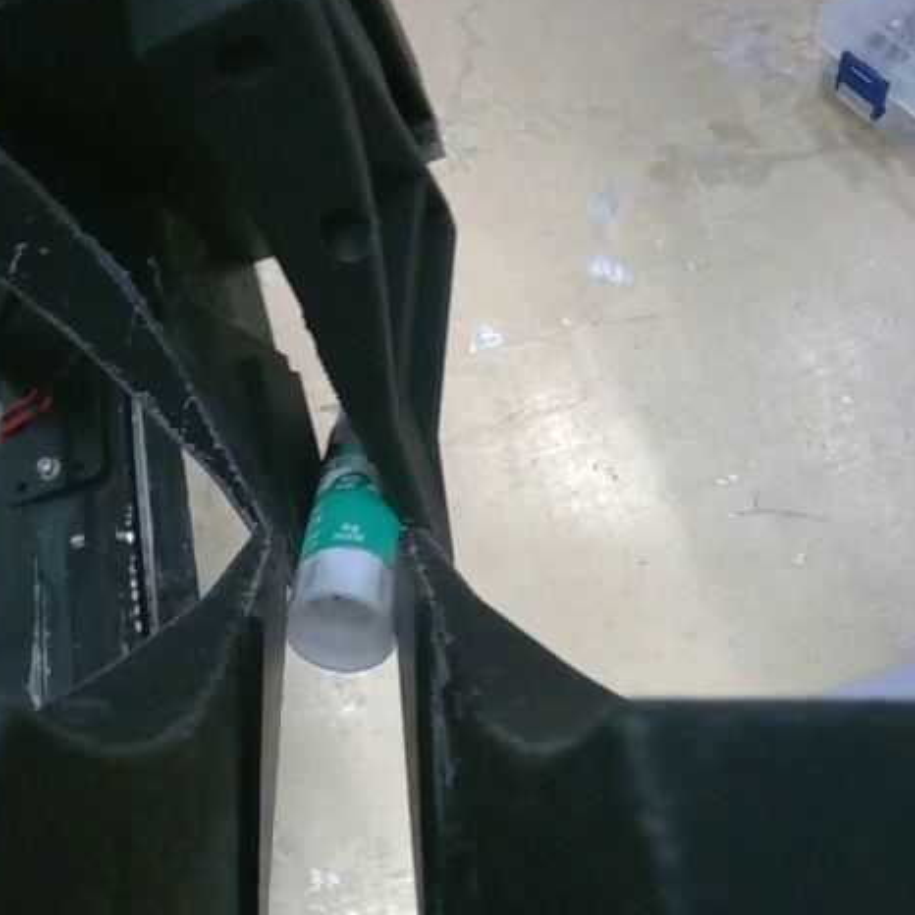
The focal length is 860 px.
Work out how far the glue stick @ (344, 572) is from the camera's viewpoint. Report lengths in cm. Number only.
14.7
